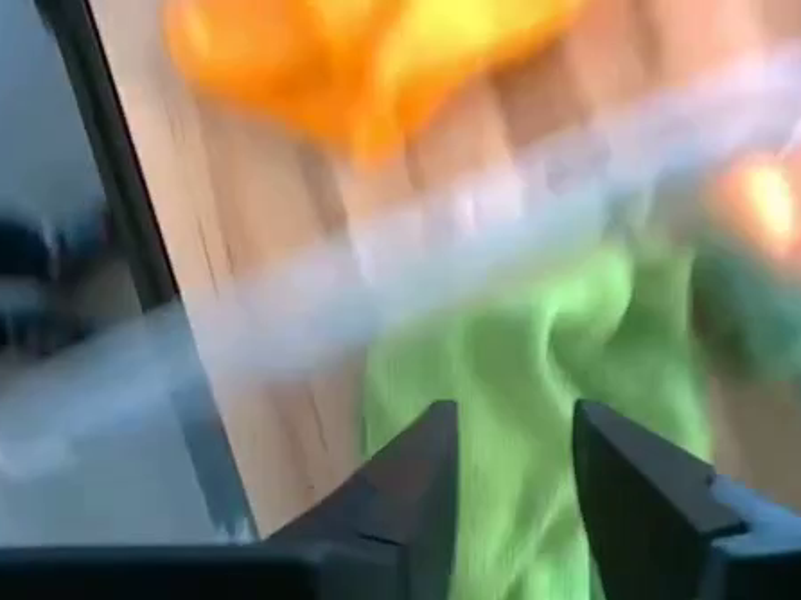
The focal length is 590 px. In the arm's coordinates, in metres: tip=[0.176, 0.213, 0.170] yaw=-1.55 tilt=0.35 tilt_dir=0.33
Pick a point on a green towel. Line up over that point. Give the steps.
Green towel: pixel (579, 338)
Going straight down, the gripper lands at: (531, 359)
Offset right in the picture ≈ 0.021 m
Offset up in the picture ≈ 0.010 m
Picture right, in the arm's axes = (cos(yaw), sin(yaw)) = (cos(-1.55), sin(-1.55)) = (0.021, -1.000)
Picture up, in the arm's axes = (-sin(yaw), cos(yaw)) = (1.000, 0.021)
Move = offset right × picture right + offset up × picture up = 0.021 × (0.021, -1.000) + 0.010 × (1.000, 0.021) = (0.010, -0.021) m
Target = tip + move = (0.176, 0.213) + (0.010, -0.021) = (0.186, 0.192) m
Distance to move = √(0.010² + (-0.021)²) = 0.023 m
Already lined up (within 0.02 m)? 0.023 ≥ 0.02, so no
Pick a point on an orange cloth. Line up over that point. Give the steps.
Orange cloth: pixel (343, 65)
Going straight down, the gripper lands at: (531, 359)
Offset right in the picture ≈ -0.080 m
Offset up in the picture ≈ 0.127 m
Picture right, in the arm's axes = (cos(yaw), sin(yaw)) = (cos(-1.55), sin(-1.55)) = (0.021, -1.000)
Picture up, in the arm's axes = (-sin(yaw), cos(yaw)) = (1.000, 0.021)
Move = offset right × picture right + offset up × picture up = -0.080 × (0.021, -1.000) + 0.127 × (1.000, 0.021) = (0.125, 0.083) m
Target = tip + move = (0.176, 0.213) + (0.125, 0.083) = (0.301, 0.296) m
Distance to move = √(0.125² + 0.083²) = 0.150 m
Already lined up (within 0.02 m)? 0.150 ≥ 0.02, so no
